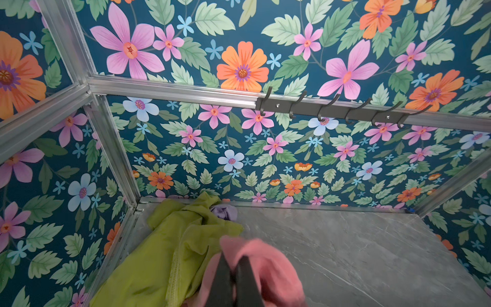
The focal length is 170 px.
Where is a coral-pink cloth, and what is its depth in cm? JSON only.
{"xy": [265, 254], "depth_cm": 10.6}
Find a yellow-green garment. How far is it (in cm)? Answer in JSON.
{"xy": [157, 277], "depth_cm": 41.7}
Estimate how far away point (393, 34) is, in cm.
35.8
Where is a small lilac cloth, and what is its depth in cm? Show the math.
Position in the image: (225, 211)
Edge pixels: (210, 209), (237, 214)
Span in the image = √((237 - 210)² + (214 - 209)²) = 27 px
Real span ≈ 9.5 cm
Distance from the camera = focal length × real span / span in the image = 170 × 9.5 / 27 = 59.8 cm
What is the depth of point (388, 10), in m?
0.33
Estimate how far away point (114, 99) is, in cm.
43.3
